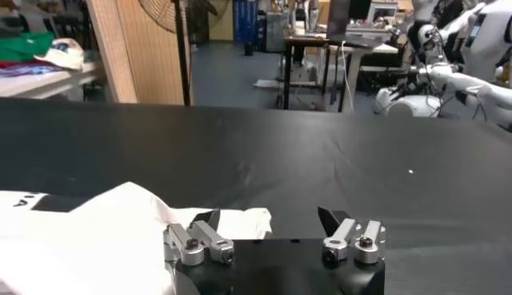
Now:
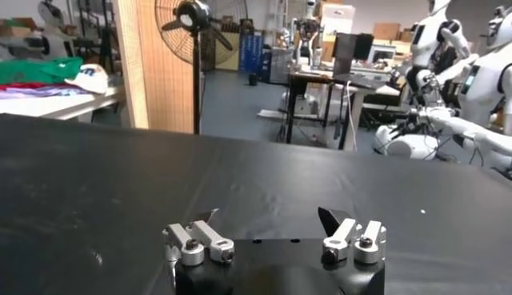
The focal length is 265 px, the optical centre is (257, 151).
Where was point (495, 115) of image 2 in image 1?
[501, 68]
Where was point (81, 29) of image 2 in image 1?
[63, 5]
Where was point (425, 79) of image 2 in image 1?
[427, 35]
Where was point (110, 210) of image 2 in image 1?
[66, 189]
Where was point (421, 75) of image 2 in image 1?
[423, 31]
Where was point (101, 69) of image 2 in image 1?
[75, 43]
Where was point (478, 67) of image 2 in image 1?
[484, 16]
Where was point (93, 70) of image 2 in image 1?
[66, 45]
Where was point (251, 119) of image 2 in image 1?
[248, 90]
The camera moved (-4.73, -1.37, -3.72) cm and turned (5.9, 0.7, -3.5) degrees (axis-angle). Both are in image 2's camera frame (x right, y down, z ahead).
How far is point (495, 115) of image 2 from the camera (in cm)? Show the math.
Match in image 1: (501, 68)
Lens distortion: small
Corrected for the turn = (501, 68) rotated by (-5.9, -0.7, 3.5) degrees = (493, 112)
Parallax in y = 112 − 115 = -3 px, too small to triangulate
Depth ≈ 146.1 cm
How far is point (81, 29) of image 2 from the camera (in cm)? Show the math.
Match in image 1: (63, 5)
Lens distortion: small
Corrected for the turn = (63, 5) rotated by (-5.9, -0.7, 3.5) degrees = (76, 27)
Parallax in x = 76 − 81 = -5 px, too small to triangulate
Depth ≈ 416.2 cm
